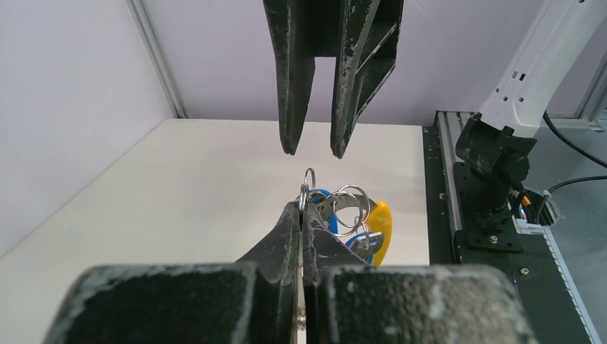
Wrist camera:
- Need depth of the spot at pixel column 524, row 251 from the camera.
A. 0.420m
B. 0.261m
C. 0.101m
D. 0.162m
- A. 0.420m
- Need depth of the spot at pixel column 11, row 143 from the camera.
A. 0.246m
B. 0.534m
C. 0.363m
- B. 0.534m
- Need depth of the spot at pixel column 381, row 91 from the camera.
A. 0.750m
B. 0.523m
- A. 0.750m
- Need depth of the spot at pixel column 356, row 104 from the camera.
A. 0.096m
B. 0.036m
C. 0.157m
D. 0.059m
- C. 0.157m
- Need depth of the spot at pixel column 555, row 205 from the camera.
A. 0.478m
B. 0.997m
C. 2.078m
D. 0.229m
- A. 0.478m
- Need depth of the spot at pixel column 26, row 297 from the camera.
A. 0.085m
B. 0.462m
C. 0.149m
D. 0.263m
- B. 0.462m
- I want to know how far the spot at pixel column 153, row 217 is from the camera.
A. 0.387m
B. 1.229m
C. 0.569m
D. 0.836m
- C. 0.569m
